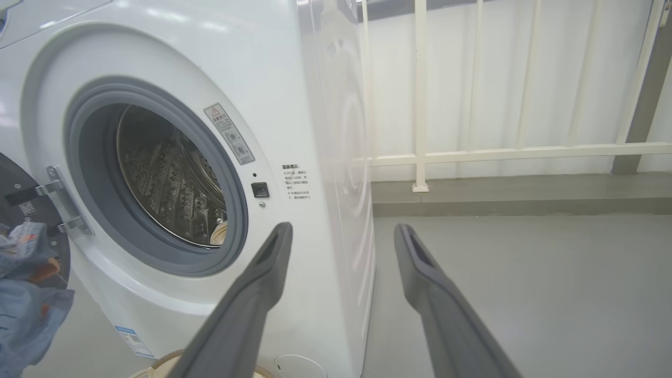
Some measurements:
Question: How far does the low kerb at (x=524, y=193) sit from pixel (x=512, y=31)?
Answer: 62.3 centimetres

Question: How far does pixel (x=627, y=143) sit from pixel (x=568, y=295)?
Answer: 80.9 centimetres

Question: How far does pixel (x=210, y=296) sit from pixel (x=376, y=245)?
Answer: 64.6 centimetres

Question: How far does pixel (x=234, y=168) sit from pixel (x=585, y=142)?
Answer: 135.9 centimetres

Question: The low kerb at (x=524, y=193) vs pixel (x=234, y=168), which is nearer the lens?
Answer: pixel (x=234, y=168)

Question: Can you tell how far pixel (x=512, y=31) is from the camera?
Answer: 92.7 centimetres

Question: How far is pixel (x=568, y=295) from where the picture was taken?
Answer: 66.6 centimetres

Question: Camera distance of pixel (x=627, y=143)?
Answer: 98.2 centimetres

